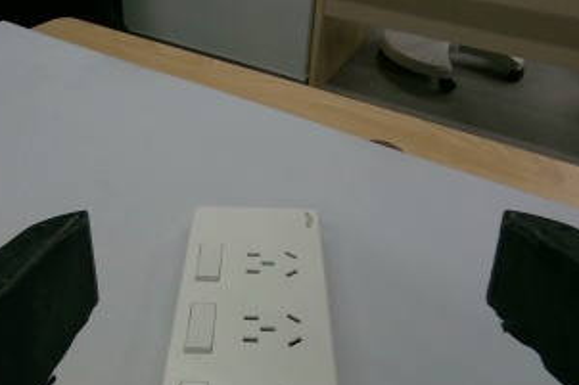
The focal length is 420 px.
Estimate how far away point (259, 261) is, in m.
0.25
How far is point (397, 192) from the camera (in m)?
0.34
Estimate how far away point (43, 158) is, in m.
0.36
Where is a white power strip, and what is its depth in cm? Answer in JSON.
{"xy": [250, 374], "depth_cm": 20.3}
